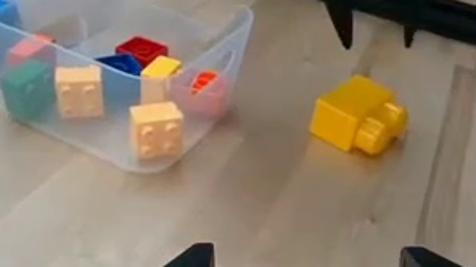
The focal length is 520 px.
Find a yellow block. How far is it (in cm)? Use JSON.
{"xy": [359, 119], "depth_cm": 39.5}
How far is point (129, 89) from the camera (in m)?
0.32
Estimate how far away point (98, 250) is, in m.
0.30
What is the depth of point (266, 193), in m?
0.36
